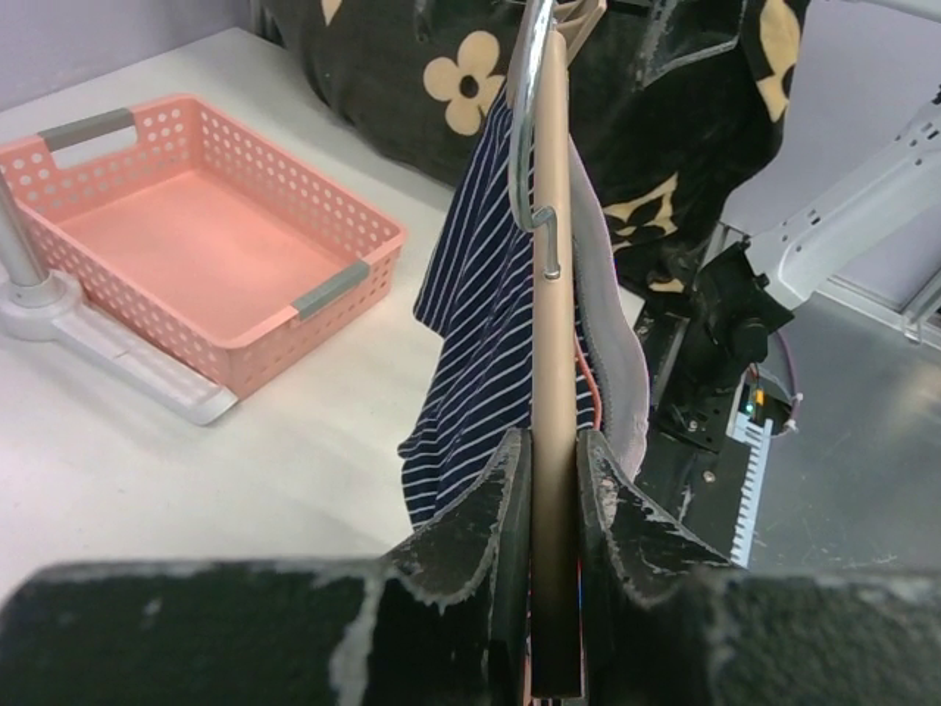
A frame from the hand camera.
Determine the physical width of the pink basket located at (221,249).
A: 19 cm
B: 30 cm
B
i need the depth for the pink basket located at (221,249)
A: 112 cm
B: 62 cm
B
